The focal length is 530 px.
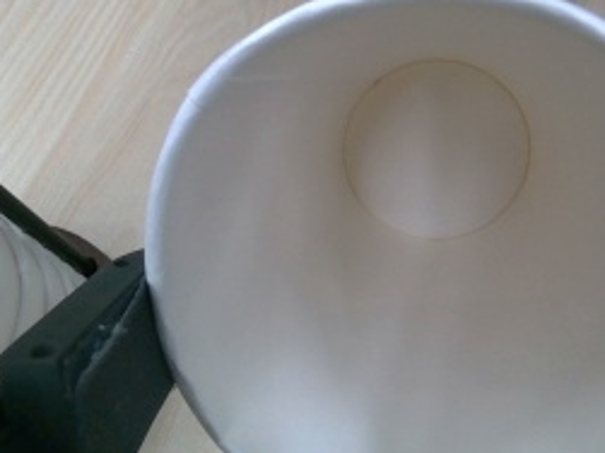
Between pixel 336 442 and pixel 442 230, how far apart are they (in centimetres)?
6.0

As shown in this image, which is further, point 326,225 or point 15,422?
point 326,225

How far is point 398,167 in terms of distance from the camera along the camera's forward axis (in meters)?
0.122

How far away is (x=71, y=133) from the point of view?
0.262m

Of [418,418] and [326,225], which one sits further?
[326,225]

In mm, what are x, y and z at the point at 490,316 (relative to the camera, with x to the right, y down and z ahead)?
(38, 18, 103)

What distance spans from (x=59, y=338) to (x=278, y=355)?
0.039 m

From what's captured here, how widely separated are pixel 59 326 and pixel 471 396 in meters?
0.069

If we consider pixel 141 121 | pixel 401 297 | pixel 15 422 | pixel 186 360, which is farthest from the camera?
pixel 141 121

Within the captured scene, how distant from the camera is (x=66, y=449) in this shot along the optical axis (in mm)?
64

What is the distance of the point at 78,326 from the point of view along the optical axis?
0.069 m

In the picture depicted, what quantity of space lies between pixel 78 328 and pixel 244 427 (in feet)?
0.108

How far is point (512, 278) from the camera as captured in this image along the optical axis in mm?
106

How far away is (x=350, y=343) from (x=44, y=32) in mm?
267

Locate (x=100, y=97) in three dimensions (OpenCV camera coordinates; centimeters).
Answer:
(-10.0, -6.4, 27.0)

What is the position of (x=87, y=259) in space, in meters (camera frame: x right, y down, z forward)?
(-0.085, 0.013, 0.217)

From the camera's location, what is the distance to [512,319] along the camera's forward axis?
0.324ft

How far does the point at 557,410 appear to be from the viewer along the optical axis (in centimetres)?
8.4

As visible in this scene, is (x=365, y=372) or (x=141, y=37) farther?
(x=141, y=37)

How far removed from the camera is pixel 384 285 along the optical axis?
0.115m

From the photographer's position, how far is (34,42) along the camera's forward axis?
0.937 ft

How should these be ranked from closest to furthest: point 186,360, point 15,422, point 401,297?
point 15,422, point 186,360, point 401,297

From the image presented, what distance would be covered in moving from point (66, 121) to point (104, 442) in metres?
0.229
